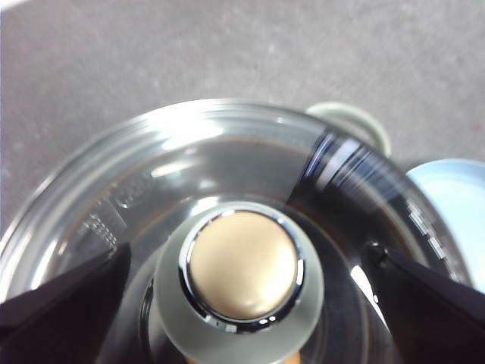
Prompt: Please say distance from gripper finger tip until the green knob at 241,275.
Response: Estimated at 9 millimetres.

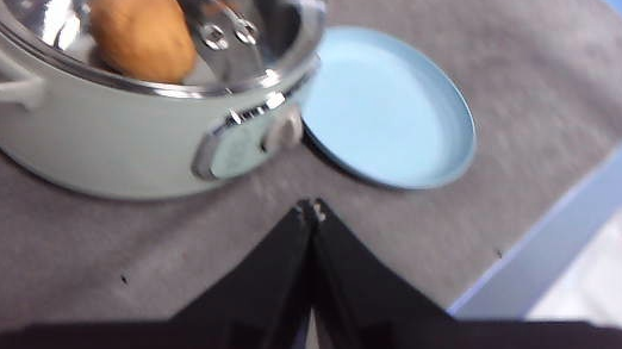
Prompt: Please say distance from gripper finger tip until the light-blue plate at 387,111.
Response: Estimated at 425 millimetres.

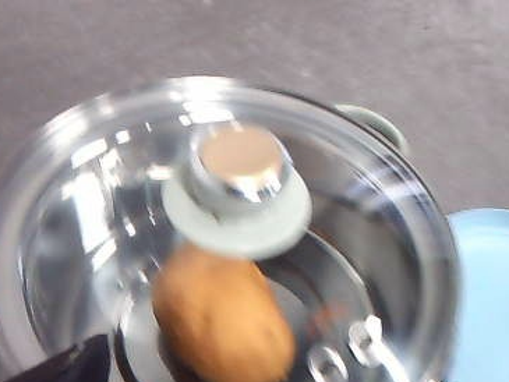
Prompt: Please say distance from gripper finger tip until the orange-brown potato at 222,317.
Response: Estimated at 217 millimetres.

